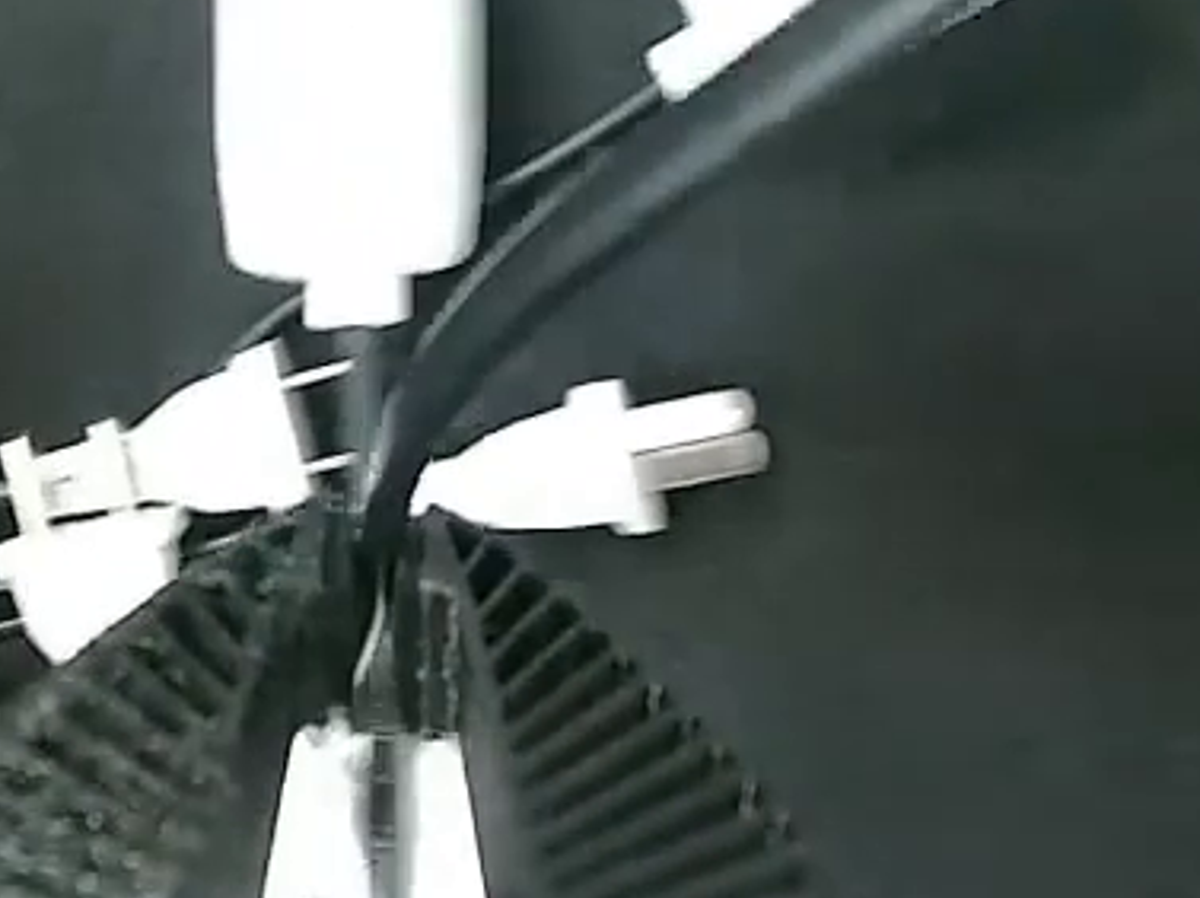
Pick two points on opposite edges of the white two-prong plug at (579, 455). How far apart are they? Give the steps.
Actual size: about 4.1 cm
Edge pixels: (462, 450), (764, 464)
Size in pixels = sqrt((764 - 462)^2 + (464 - 450)^2) = 302 px
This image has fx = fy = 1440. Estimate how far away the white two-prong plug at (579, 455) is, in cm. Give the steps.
Distance from the camera = focal length * actual size / size in pixels = 1440 * 4.1 / 302 = 19.5 cm
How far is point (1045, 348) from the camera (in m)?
0.190
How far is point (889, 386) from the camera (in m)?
0.194
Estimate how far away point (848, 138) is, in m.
0.195
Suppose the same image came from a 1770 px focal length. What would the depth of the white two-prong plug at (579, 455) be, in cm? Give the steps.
Distance from the camera = focal length * actual size / size in pixels = 1770 * 4.1 / 302 = 24.0 cm
